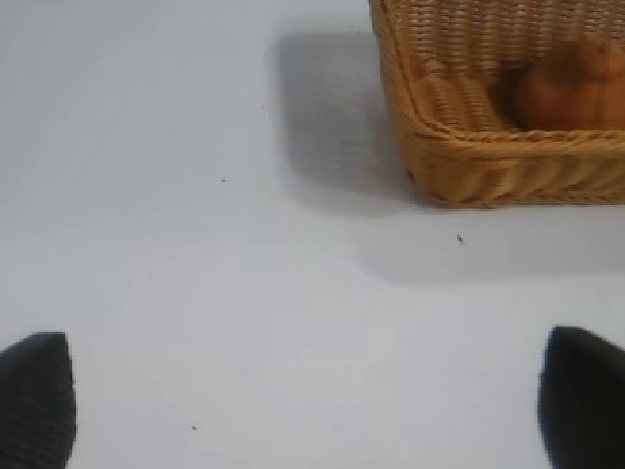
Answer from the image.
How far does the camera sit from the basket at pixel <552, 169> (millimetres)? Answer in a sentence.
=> The basket at pixel <552, 169> lies at roughly 429 mm from the camera.
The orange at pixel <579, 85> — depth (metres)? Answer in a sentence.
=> The camera is separated from the orange at pixel <579, 85> by 0.467 m.
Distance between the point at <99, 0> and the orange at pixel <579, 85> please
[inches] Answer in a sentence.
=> A string stretched from the point at <99, 0> to the orange at pixel <579, 85> would measure 15.8 in.
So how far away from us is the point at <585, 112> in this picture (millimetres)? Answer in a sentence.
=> The point at <585, 112> sits 468 mm from the camera.
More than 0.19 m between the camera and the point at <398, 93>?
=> Yes
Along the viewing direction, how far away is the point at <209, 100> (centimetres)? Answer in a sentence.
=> From the viewpoint of this photo, the point at <209, 100> is 53.6 cm away.
